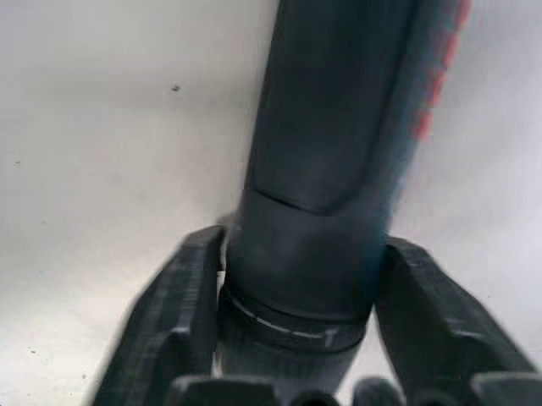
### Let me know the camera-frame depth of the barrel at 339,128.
around 6.4 cm

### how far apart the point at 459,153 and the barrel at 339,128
around 4.7 cm

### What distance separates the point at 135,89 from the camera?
around 9.0 cm

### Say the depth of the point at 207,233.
around 9.9 cm

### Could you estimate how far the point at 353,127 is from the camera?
around 6.4 cm

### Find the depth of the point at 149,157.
around 9.8 cm

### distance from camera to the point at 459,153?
around 9.1 cm

